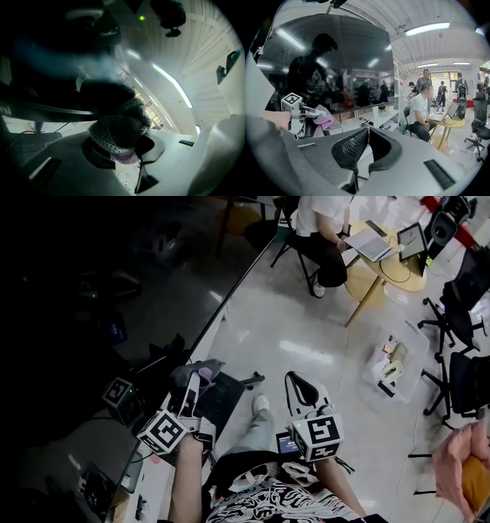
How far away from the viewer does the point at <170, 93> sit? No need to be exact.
2.5 m or so.
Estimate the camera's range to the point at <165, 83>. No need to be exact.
Maybe 2.5 m.
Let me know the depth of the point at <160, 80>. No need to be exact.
Somewhere near 2.6 m.
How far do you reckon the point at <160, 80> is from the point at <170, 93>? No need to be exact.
Best guess: 0.9 m.
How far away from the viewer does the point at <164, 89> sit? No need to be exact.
The point at <164, 89> sits about 2.8 m away.
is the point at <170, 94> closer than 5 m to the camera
Yes
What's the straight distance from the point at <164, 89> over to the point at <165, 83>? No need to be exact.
Roughly 0.4 m in a straight line.
